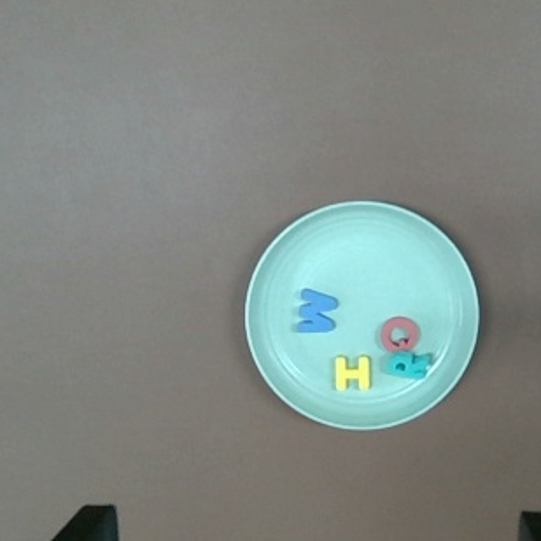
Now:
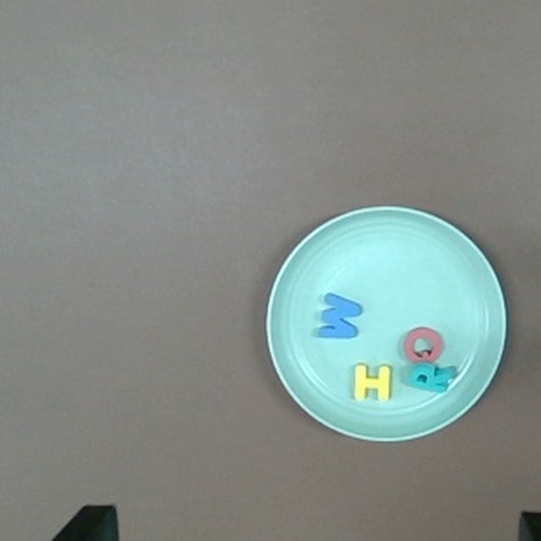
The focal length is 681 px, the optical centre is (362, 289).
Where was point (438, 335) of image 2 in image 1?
[414, 323]
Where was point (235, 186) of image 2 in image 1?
[206, 189]
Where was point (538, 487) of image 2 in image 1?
[524, 465]
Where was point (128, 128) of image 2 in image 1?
[97, 138]
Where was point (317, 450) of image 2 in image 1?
[303, 442]
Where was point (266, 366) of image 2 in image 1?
[248, 363]
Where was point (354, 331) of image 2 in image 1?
[332, 324]
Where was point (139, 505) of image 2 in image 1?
[135, 503]
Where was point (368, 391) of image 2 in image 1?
[349, 382]
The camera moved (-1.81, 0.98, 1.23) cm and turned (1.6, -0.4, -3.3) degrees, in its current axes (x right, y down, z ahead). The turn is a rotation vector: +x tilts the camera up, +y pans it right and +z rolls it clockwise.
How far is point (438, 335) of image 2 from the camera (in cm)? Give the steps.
Match in image 1: (414, 323)
Lens distortion: small
Corrected for the turn = (414, 323) rotated by (-1.6, 0.4, 3.3) degrees = (416, 345)
Disparity in x = 416 − 438 = -22 px
Pixels from centre = 416 − 362 = 54 px
Depth = (focal length × move right − pixels from centre × move ahead) ÷ disparity = (681 × (-1.81) − 54 × 1.23) ÷ (-22) = (-1232.61 − 66.42) ÷ (-22) = -1299.03 ÷ (-22) = 59.0 cm
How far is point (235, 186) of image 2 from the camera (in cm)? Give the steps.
Match in image 1: (206, 189)
Lens distortion: small
Corrected for the turn = (206, 189) rotated by (-1.6, 0.4, 3.3) degrees = (217, 200)
Disparity in x = 217 − 235 = -18 px
Pixels from centre = 217 − 362 = -145 px
Depth = (focal length × move right − pixels from centre × move ahead) ÷ disparity = (681 × (-1.81) − (-145) × 1.23) ÷ (-18) = (-1232.61 − (-178.35)) ÷ (-18) = -1054.26 ÷ (-18) = 58.6 cm
